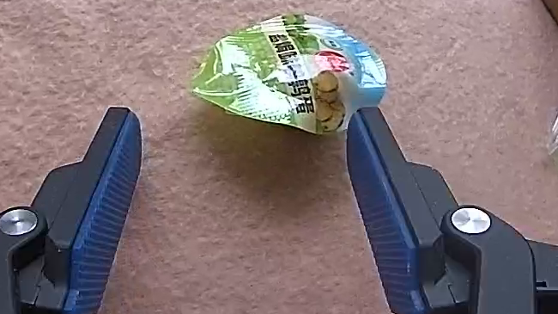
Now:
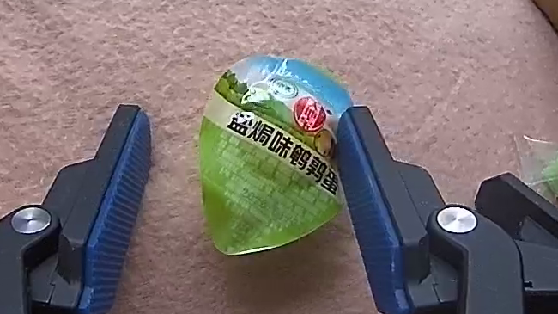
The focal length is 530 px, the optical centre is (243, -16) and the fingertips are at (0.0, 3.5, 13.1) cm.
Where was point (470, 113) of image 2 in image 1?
[463, 74]
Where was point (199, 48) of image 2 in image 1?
out of view
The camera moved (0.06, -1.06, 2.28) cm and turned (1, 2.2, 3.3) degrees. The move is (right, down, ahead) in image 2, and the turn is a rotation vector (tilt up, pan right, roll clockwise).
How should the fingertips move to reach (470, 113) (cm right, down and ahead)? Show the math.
In image 1: (463, 74)
Lens distortion: too large to triangulate
Estimated depth ≈ 15.8 cm
Right of the camera ≈ 7.4 cm
Down from the camera ≈ 4.2 cm
From the fingertips = (right, down, depth) − fingertips = (7.4, 4.2, 15.8) − (0.0, 3.5, 13.1) = (7.4, 0.7, 2.7) cm
Would closing now pinch that exact spot? no
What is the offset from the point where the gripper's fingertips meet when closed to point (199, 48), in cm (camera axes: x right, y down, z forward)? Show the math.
In image 1: out of view, so can't triangulate
Estimated depth ≈ 14.5 cm
Right of the camera = (x − centre x) × depth / focal length = (199 − 243) × 14.5 / 530 = -1.2 cm
Down from the camera = (y − centre y) × depth / focal length = (48 − (-16)) × 14.5 / 530 = 1.8 cm
From the fingertips = (right, down, depth) − fingertips = (-1.2, 1.8, 14.5) − (0.0, 3.5, 13.1) = (-1.2, -1.7, 1.4) cm
Would closing now pinch that exact spot? no
